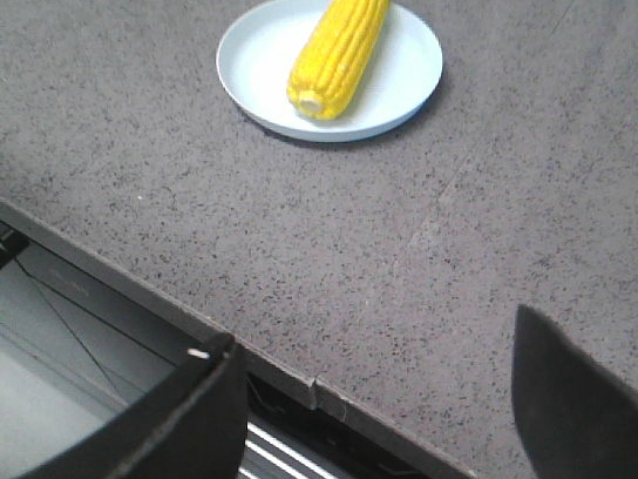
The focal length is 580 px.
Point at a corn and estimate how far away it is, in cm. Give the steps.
Location: (330, 67)
Edges: (317, 24), (372, 52)
Size in the image = sqrt((372 - 317)^2 + (52 - 24)^2) = 62 px
Real size ≈ 4.9 cm
Depth = focal length * real size / size in the image = 580 * 4.9 / 62 = 45.8 cm
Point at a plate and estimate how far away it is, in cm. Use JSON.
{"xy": [259, 49], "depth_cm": 50.1}
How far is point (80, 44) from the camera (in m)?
0.503
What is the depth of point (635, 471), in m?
0.069
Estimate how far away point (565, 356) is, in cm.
9.6
